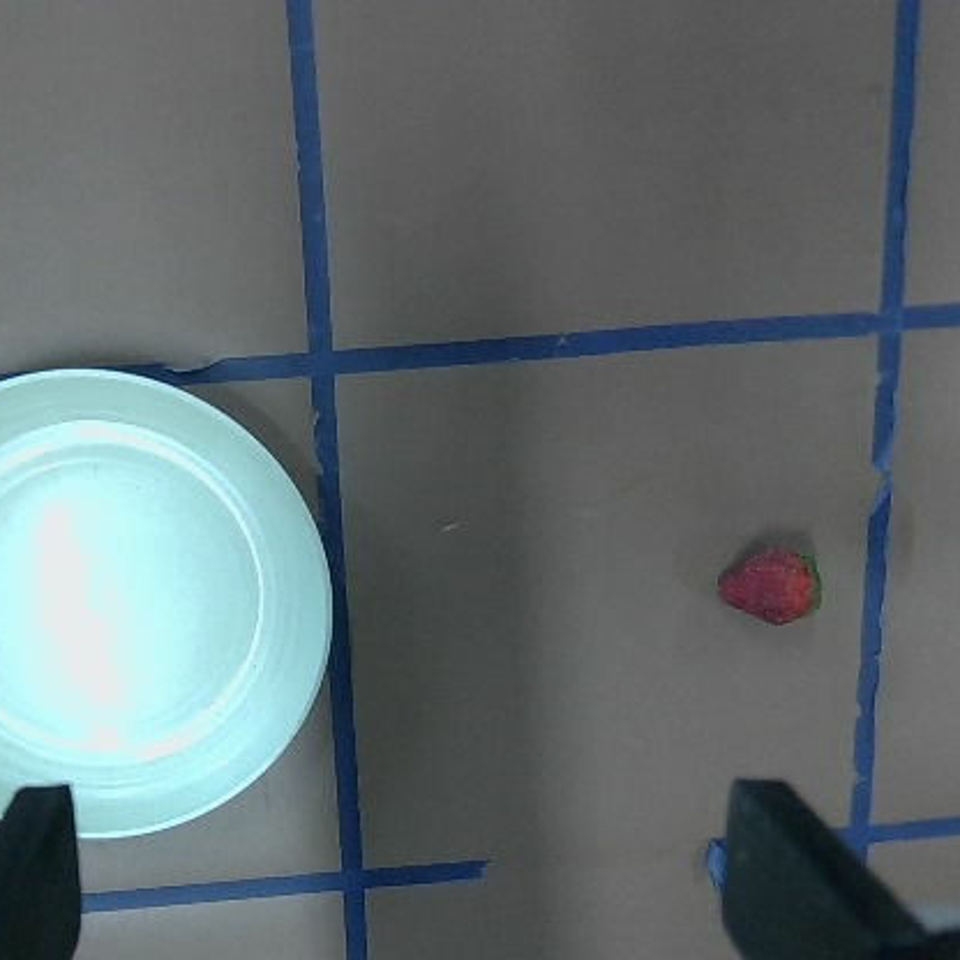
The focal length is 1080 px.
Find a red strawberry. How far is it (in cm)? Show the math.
Position in the image: (771, 587)
Endpoints: (734, 607), (814, 567)
Size in the image = √((814 - 734)² + (607 - 567)²) = 89 px
Physical size ≈ 3.6 cm
Depth = focal length · physical size / size in the image = 1080 · 3.6 / 89 = 43.7 cm
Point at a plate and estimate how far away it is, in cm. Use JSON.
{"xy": [84, 575], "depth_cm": 45.3}
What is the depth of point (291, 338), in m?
0.44
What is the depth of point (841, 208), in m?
0.44
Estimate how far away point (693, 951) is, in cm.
51.7
